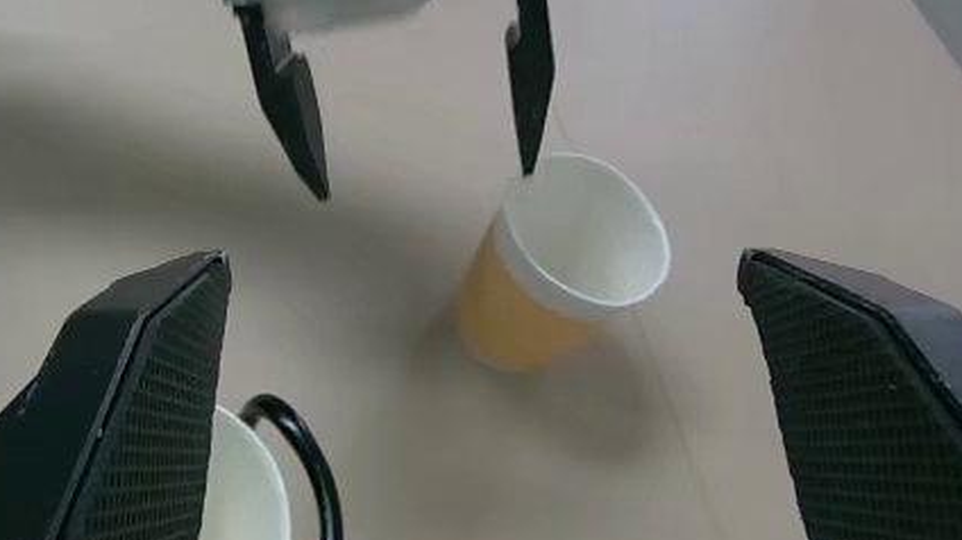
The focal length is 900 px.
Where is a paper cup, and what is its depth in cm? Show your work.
Position in the image: (575, 248)
Endpoints: (458, 326), (641, 195)
Size in the image = √((641 − 458)² + (326 − 195)²) = 225 px
Real size ≈ 9.9 cm
Depth = focal length × real size / size in the image = 900 × 9.9 / 225 = 39.6 cm
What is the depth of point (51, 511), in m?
0.06
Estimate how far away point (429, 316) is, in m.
0.41
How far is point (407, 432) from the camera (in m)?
0.38
